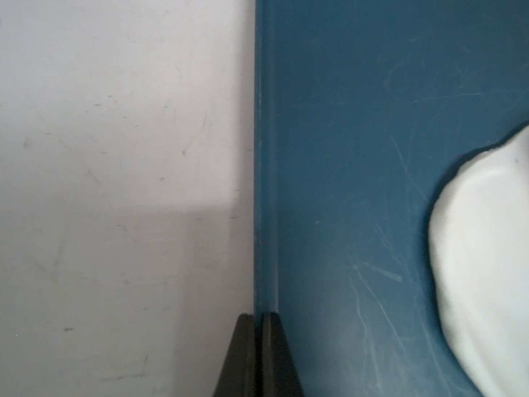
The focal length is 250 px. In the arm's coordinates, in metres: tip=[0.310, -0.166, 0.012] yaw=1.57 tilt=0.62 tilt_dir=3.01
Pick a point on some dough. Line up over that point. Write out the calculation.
Dough: pixel (528, 313)
Where the gripper would land: (262, 322)
Offset right in the picture ≈ 0.104 m
Offset up in the picture ≈ 0.003 m
Picture right, in the arm's axes = (cos(yaw), sin(yaw)) = (cos(1.57), sin(1.57)) = (0.001, 1.000)
Picture up, in the arm's axes = (-sin(yaw), cos(yaw)) = (-1.000, 0.001)
Move = offset right × picture right + offset up × picture up = 0.104 × (0.001, 1.000) + 0.003 × (-1.000, 0.001) = (-0.003, 0.104) m
Target = tip + move = (0.310, -0.166) + (-0.003, 0.104) = (0.307, -0.062) m
Distance to move = √((-0.003)² + 0.104²) = 0.104 m
Lined up before moving (within 0.02 m)? 0.104 ≥ 0.02, so no
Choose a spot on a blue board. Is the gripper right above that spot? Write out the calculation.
Blue board: pixel (406, 67)
Where the gripper would land: (262, 322)
Offset right in the picture ≈ 0.067 m
Offset up in the picture ≈ 0.102 m
Picture right, in the arm's axes = (cos(yaw), sin(yaw)) = (cos(1.57), sin(1.57)) = (0.001, 1.000)
Picture up, in the arm's axes = (-sin(yaw), cos(yaw)) = (-1.000, 0.001)
Move = offset right × picture right + offset up × picture up = 0.067 × (0.001, 1.000) + 0.102 × (-1.000, 0.001) = (-0.102, 0.067) m
Target = tip + move = (0.310, -0.166) + (-0.102, 0.067) = (0.208, -0.099) m
Distance to move = √((-0.102)² + 0.067²) = 0.122 m
Lined up (within 0.02 m)? 0.122 ≥ 0.02, so no
